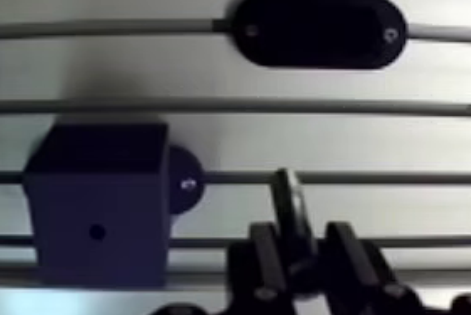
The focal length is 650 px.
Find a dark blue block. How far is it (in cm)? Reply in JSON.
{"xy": [96, 208], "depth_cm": 35.2}
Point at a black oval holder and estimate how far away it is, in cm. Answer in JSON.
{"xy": [317, 29], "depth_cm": 36.0}
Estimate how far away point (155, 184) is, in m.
0.344
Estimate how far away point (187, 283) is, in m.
0.450
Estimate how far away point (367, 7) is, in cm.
35.4
